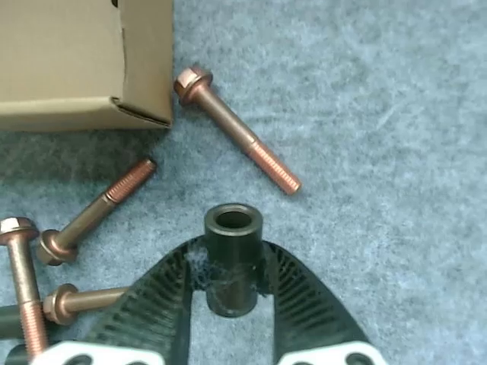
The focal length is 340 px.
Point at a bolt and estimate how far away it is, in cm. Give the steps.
Pixel: (236, 141)
Opposite edges: (182, 72), (273, 181)
Apparent size = sqrt((273 - 182)^2 + (181 - 72)^2) = 142 px
Physical size: about 6.5 cm
Depth = focal length * physical size / apparent size = 340 * 6.5 / 142 = 15.6 cm
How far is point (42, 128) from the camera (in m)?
0.168
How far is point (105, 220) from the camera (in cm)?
18.2
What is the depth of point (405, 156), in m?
0.153
